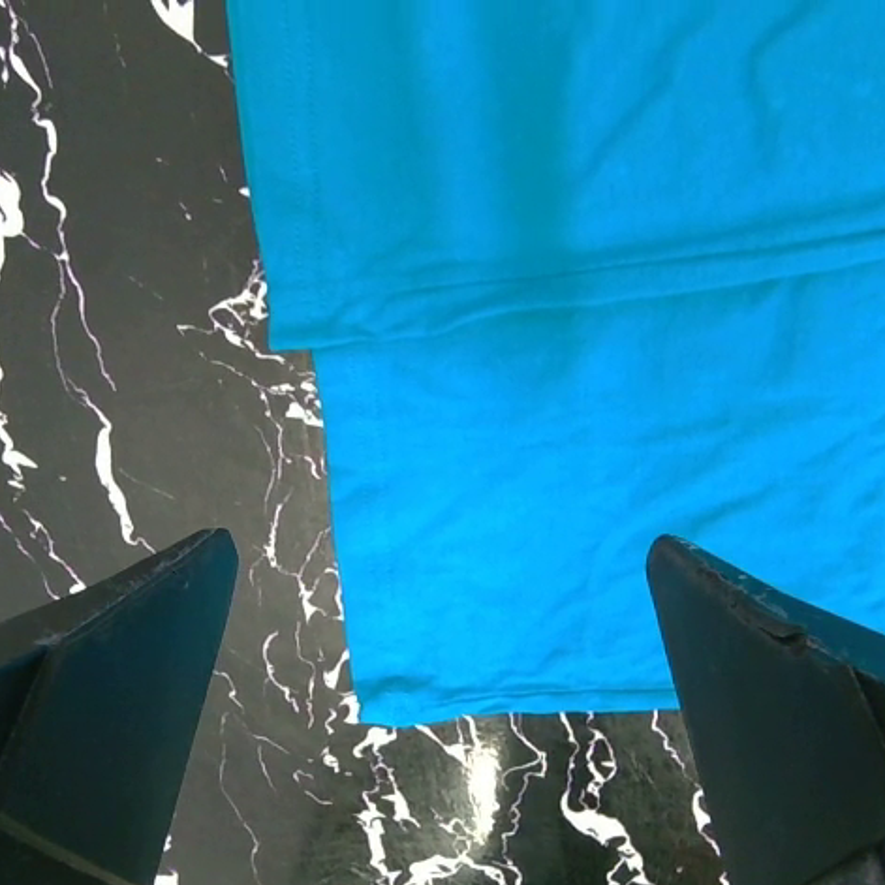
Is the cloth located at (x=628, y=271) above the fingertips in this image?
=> yes
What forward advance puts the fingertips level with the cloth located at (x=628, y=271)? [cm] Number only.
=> 11.2
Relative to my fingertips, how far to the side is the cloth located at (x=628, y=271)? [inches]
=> right by 2.2
